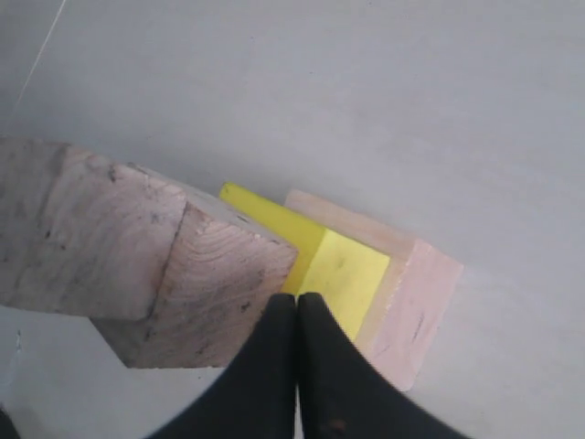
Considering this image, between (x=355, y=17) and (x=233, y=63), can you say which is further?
(x=233, y=63)

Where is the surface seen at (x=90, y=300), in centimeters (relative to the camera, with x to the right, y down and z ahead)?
(-5.2, 2.5, 11.8)

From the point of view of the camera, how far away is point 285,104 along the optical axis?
1.252 feet

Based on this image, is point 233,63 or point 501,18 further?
point 233,63

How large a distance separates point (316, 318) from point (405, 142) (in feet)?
0.757

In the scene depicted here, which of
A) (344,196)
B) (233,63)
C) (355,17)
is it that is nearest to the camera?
(344,196)

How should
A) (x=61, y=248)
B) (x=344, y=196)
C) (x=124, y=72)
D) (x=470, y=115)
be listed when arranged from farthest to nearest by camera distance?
(x=124, y=72) → (x=344, y=196) → (x=470, y=115) → (x=61, y=248)

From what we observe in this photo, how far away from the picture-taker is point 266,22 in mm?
422

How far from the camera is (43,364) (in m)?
0.485

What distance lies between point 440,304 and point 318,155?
147 millimetres

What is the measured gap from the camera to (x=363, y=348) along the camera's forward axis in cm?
20.4

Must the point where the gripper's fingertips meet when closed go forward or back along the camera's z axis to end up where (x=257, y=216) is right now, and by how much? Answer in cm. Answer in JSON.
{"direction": "forward", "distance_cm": 6.1}

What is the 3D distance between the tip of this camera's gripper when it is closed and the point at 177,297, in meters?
0.037

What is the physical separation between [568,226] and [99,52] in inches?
22.79

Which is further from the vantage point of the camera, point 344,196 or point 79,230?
point 344,196

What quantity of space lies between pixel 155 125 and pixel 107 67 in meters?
0.158

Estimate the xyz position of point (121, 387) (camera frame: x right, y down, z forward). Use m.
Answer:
(-0.152, 0.166, 0.407)

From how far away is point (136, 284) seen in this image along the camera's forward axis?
0.126 meters

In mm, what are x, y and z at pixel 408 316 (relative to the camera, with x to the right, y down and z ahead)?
(58, 57, 223)

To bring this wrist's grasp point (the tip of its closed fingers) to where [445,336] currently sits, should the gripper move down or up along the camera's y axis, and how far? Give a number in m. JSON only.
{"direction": "down", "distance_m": 0.043}

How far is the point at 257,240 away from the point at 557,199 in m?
0.185

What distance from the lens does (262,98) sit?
0.400 metres

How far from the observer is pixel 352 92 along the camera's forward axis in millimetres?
345

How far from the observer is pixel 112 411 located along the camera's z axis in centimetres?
40.6

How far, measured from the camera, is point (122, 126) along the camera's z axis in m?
0.521

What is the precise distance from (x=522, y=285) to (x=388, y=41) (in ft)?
0.644

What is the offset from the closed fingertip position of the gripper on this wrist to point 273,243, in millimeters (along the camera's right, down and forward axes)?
(-8, -20, 34)
